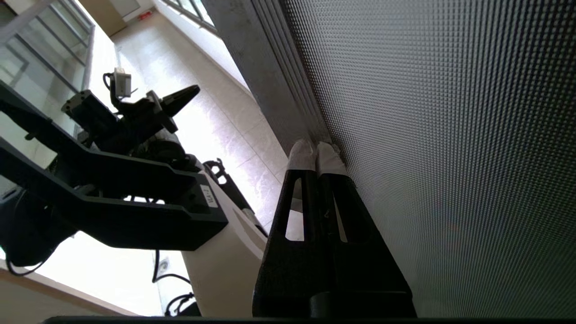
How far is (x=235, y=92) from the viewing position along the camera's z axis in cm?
297.1

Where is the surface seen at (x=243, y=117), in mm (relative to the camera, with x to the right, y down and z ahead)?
(-406, -398, 2611)

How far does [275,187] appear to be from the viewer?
1.884 metres

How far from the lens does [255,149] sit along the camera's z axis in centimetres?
225.1

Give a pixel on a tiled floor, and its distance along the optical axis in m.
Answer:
(215,117), 2.802 m

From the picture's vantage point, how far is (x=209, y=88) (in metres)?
3.253

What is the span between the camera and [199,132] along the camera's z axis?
2741 millimetres

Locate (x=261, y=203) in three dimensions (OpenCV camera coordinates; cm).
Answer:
(-17.5, 25.8, 186.1)

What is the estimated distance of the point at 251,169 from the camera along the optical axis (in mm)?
2113

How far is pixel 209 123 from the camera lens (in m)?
2.773

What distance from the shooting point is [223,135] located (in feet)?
8.353

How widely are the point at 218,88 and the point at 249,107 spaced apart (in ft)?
2.282
